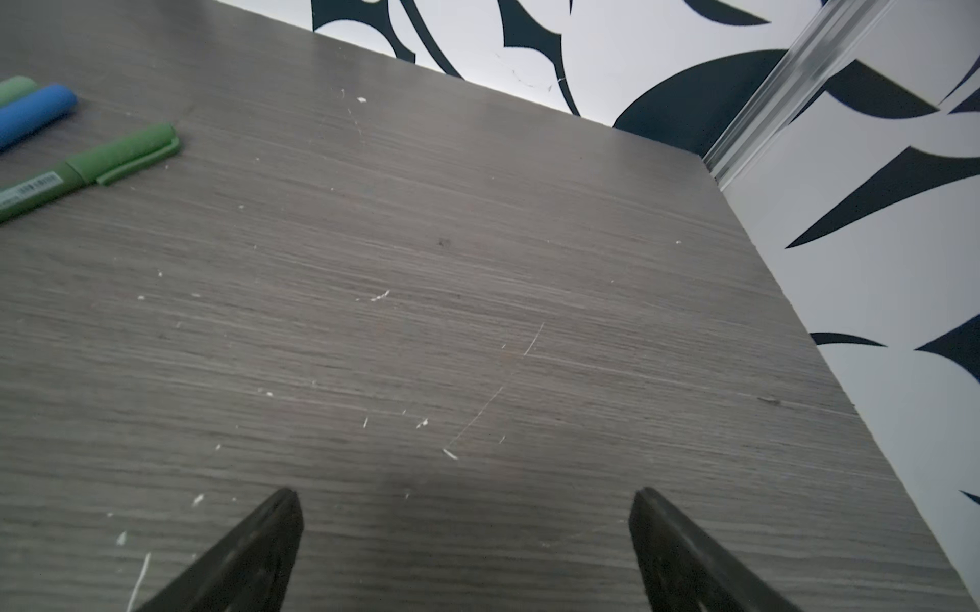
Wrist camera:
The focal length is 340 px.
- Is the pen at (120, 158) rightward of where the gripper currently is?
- Nope
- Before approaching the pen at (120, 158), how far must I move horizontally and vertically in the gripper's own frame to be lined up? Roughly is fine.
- Left by 0.20 metres and up by 0.07 metres
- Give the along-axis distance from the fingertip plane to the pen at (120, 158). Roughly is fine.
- 0.15 metres
